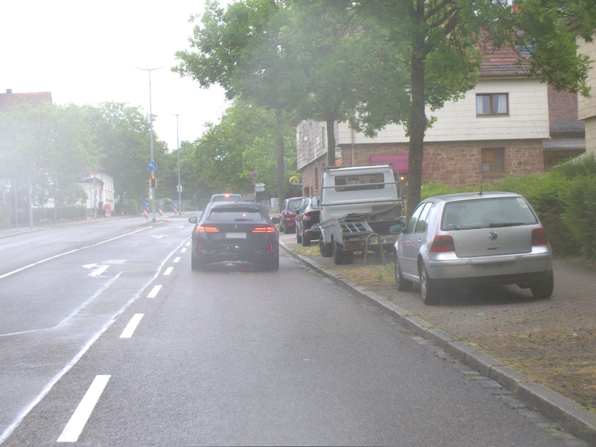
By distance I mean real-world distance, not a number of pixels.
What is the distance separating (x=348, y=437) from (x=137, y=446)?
1.36 metres

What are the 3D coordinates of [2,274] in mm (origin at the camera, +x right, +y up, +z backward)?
(-6145, -1056, -26442)

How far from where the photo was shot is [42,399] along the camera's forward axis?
9669 mm

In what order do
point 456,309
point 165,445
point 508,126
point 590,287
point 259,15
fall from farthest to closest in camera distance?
1. point 508,126
2. point 259,15
3. point 590,287
4. point 456,309
5. point 165,445

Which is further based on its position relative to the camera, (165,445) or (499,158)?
(499,158)

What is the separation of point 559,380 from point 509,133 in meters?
49.9

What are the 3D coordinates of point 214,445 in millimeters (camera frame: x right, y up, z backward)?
(-522, -1380, -7997)

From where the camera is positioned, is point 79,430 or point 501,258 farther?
point 501,258

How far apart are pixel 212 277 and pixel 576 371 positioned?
1552 cm

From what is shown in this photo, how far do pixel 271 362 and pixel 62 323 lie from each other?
4.51m

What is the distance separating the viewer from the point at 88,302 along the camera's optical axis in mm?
19246

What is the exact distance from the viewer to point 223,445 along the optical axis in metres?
7.93

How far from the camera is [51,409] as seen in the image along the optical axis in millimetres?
9099

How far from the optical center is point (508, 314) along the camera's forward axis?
601 inches

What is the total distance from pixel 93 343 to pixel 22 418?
15.5 ft

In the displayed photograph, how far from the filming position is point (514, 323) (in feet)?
47.2

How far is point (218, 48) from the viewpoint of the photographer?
35.2m

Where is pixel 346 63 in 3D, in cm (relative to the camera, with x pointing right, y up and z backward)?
(124, 407, -3269)

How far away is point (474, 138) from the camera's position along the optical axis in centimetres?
5898

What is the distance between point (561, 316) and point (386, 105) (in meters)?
19.5

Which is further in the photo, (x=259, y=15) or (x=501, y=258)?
(x=259, y=15)

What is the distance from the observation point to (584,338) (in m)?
12.5

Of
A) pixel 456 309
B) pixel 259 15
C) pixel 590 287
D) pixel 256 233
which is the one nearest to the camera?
pixel 456 309
